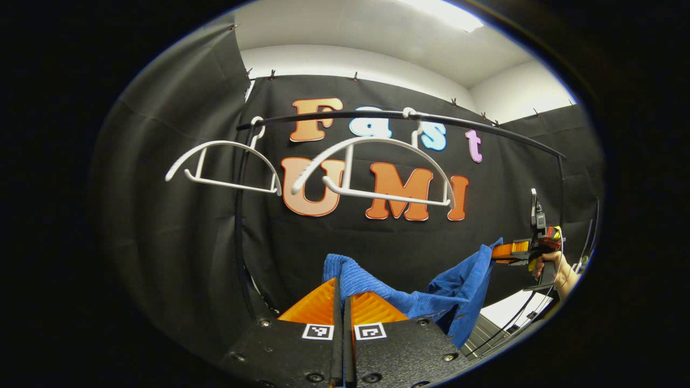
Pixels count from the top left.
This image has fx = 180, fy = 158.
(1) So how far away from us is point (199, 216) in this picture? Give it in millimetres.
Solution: 486 millimetres.
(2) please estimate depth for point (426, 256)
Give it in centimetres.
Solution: 82.4 centimetres.
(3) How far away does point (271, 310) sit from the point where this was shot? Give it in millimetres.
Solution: 742 millimetres.
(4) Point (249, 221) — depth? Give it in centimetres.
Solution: 77.4 centimetres.
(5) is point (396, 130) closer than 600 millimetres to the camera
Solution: Nope.
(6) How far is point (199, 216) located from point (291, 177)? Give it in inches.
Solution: 18.7 inches.
